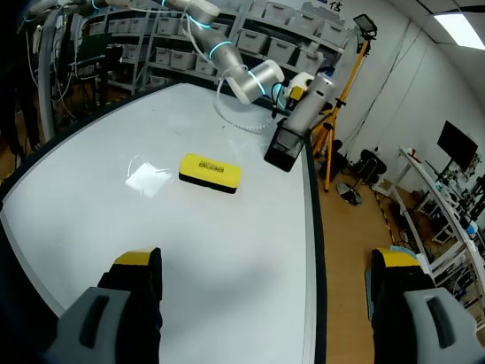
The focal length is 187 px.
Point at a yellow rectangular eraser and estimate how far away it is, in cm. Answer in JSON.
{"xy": [209, 172], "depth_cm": 31.3}
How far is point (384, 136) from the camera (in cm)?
250.7
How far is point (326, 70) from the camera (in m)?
1.80
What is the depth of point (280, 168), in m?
0.45
